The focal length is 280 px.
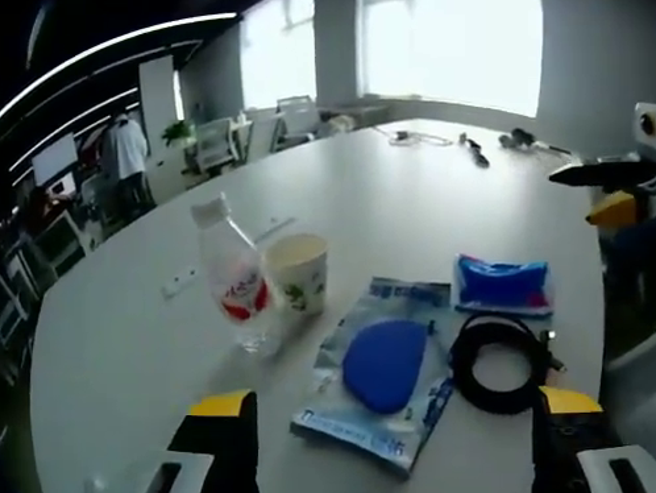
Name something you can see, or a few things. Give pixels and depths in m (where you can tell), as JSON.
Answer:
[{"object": "clear water bottle", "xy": [236, 281]}, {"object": "white table", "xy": [136, 347]}, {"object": "coiled black cable", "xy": [501, 361]}, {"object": "flat plastic packet", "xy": [333, 406], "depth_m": 0.220}, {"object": "blue wipes pack", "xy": [505, 284], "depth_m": 0.291}, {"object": "paper cup", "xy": [297, 272], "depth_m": 0.293}]

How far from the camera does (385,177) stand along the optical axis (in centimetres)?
72.1

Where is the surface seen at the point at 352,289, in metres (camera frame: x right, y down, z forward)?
(0.032, 0.056, 0.366)

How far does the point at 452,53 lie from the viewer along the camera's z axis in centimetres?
178.0

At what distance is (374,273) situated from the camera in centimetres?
38.6

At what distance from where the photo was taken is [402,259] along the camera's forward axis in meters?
0.41

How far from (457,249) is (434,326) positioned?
17.7cm

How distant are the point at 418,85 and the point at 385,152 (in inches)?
68.73

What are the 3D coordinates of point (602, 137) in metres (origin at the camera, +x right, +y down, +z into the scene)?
(1.851, -0.880, 1.140)

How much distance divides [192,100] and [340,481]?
6381 mm

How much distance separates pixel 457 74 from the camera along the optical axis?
1.85 meters

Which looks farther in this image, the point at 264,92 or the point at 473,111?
the point at 264,92

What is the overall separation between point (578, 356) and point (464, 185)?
1.721 ft

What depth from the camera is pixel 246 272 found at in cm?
24.0

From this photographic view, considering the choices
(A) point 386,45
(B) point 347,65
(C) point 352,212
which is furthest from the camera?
(B) point 347,65

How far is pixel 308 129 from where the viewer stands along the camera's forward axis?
226.6 centimetres

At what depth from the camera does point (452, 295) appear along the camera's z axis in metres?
0.32

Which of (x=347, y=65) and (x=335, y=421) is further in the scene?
(x=347, y=65)
